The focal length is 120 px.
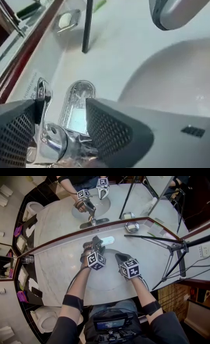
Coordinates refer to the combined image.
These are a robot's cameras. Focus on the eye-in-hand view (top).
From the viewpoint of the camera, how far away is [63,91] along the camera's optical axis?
276 mm

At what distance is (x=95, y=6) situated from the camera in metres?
0.414

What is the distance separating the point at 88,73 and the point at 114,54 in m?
0.078

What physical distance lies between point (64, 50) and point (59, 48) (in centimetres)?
2.8

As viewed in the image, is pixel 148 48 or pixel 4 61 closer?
pixel 148 48

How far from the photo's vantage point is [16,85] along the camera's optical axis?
18.2cm

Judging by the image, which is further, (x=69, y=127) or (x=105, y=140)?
(x=69, y=127)

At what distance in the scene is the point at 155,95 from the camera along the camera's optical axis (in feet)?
0.750

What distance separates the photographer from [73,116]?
238 millimetres

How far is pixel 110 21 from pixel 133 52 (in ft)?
0.516

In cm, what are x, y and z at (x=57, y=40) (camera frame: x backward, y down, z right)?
(-31.1, -12.7, -13.6)

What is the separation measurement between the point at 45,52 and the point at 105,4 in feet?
1.113

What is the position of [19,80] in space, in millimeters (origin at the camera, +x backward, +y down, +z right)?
(-187, 4, -159)

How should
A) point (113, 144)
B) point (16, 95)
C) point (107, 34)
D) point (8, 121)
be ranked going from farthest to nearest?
point (107, 34)
point (16, 95)
point (113, 144)
point (8, 121)

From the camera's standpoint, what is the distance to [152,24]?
304 millimetres

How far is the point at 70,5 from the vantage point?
14.95 inches

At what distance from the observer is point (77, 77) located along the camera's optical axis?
0.946 ft
